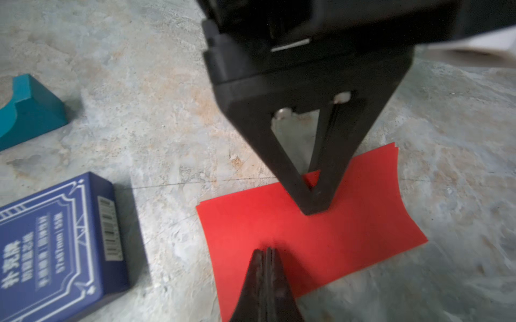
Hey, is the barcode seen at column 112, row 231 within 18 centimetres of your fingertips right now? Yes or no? yes
